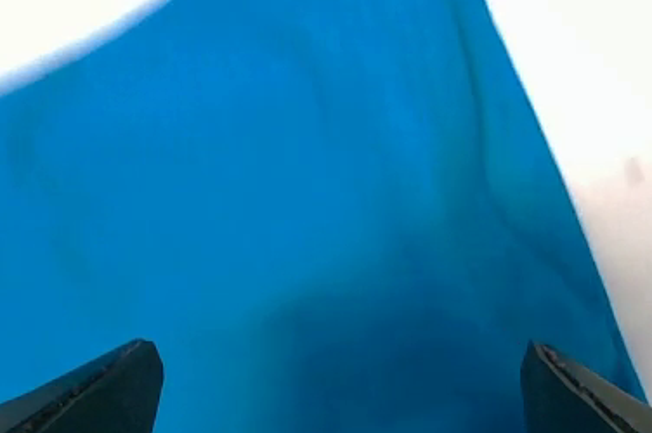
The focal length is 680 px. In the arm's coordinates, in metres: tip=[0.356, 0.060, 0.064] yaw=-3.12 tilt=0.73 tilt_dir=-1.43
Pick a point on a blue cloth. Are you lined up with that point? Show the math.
Blue cloth: pixel (292, 184)
Where the gripper would land if it went straight down: (366, 313)
Error right in the image ≈ -0.021 m
Error up in the image ≈ 0.036 m
Image right, in the arm's axes = (cos(yaw), sin(yaw)) = (cos(-3.12), sin(-3.12)) = (-1.000, -0.022)
Image up, in the arm's axes = (-sin(yaw), cos(yaw)) = (0.022, -1.000)
Move = error right × image right + error up × image up = -0.021 × (-1.000, -0.022) + 0.036 × (0.022, -1.000) = (0.022, -0.036) m
New position = tip + move = (0.356, 0.060) + (0.022, -0.036) = (0.378, 0.024) m
Distance to move = √(0.022² + (-0.036)²) = 0.042 m
Lined up (within 0.02 m)? 0.042 ≥ 0.02, so no
